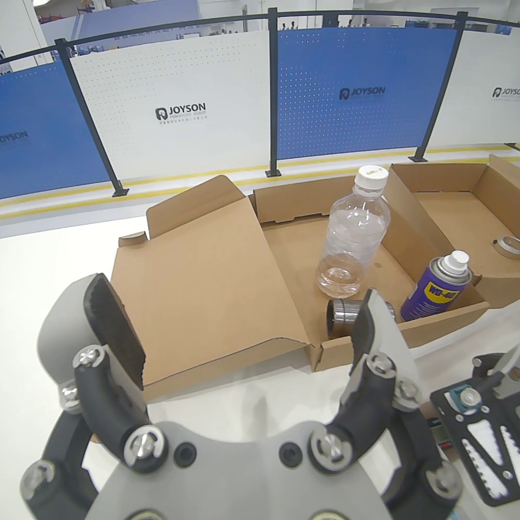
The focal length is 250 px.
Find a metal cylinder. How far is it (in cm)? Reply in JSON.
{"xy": [341, 311], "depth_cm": 29.7}
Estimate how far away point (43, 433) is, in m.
0.278
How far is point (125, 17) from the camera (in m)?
1.752
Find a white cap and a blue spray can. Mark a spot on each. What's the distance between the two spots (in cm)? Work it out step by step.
White cap: at (372, 178), depth ≈ 24.5 cm
Blue spray can: at (446, 274), depth ≈ 26.4 cm
Offset across the image ≈ 13.3 cm
Depth offset = 26.4 - 24.5 = 1.9 cm
Straight-line distance = √(offset across the image² + depth offset²) = √(13.3² + 1.9²) = 13.4 cm
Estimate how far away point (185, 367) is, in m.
0.279
